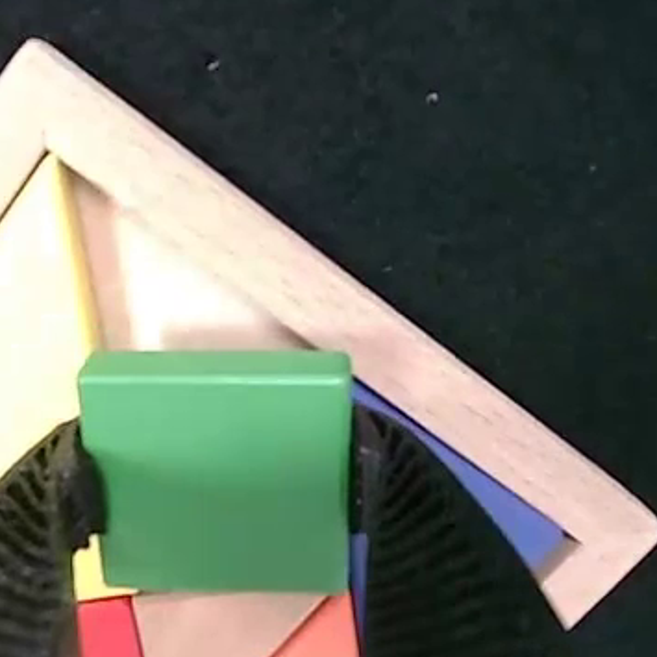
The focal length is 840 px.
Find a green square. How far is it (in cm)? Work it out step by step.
Position in the image: (223, 450)
Edge pixels: (100, 471), (347, 471)
Apparent size = 347 - 100 = 247 px
Actual size ≈ 3.6 cm
Distance = focal length * actual size / apparent size = 840 * 3.6 / 247 = 12.2 cm
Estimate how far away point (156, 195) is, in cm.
12.6
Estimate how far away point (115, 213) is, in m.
0.128
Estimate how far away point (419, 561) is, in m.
0.099
